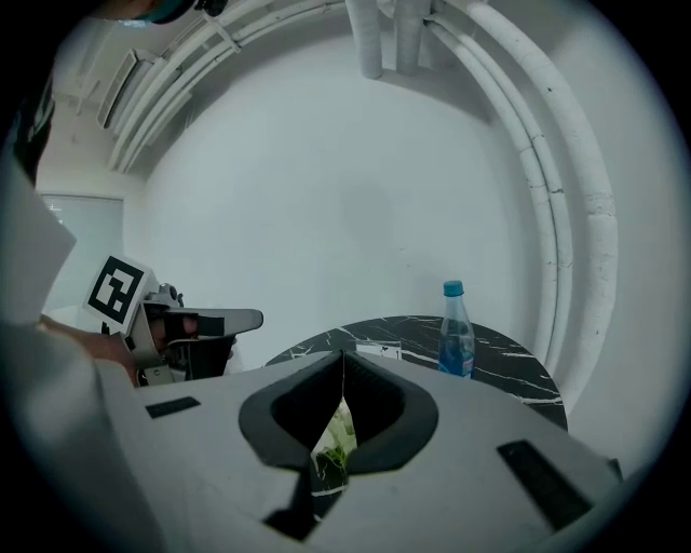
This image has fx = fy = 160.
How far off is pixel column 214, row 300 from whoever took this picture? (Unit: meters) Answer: ~0.970 m
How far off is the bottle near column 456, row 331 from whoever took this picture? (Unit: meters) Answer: ~0.221 m
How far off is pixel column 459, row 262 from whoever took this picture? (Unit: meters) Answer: ~0.607 m
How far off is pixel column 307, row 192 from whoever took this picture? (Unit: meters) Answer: ~0.724 m
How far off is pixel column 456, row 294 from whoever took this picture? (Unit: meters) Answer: ~0.218 m
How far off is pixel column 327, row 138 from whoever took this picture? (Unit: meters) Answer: ~0.664 m
